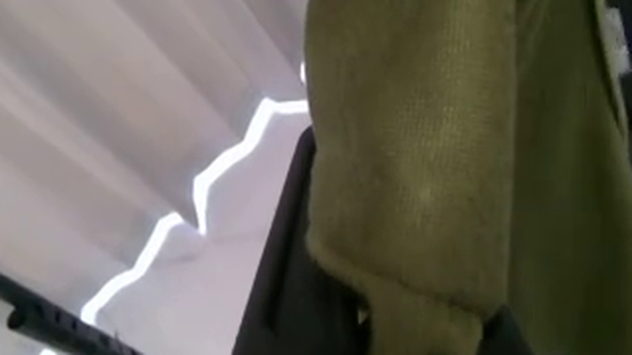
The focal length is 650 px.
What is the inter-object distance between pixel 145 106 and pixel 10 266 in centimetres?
44.4

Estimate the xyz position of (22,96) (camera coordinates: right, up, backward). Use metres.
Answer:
(-0.556, 0.155, -1.197)

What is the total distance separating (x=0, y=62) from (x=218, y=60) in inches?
19.11

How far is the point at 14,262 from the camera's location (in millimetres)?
1349

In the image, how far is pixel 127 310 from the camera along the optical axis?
4.950 ft

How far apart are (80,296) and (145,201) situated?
27.4cm

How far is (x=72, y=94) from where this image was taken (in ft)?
4.15

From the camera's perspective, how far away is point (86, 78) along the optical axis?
127.4cm

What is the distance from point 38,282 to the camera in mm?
1411

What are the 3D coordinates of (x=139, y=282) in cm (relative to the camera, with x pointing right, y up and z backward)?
(-42.2, -24.9, -153.3)

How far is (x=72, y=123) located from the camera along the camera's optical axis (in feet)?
4.24

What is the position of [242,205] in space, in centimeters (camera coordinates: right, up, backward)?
(-17.6, -6.4, -153.6)

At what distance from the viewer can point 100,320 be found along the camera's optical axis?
59.91 inches

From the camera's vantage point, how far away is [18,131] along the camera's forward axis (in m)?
1.23

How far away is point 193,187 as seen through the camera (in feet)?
5.19
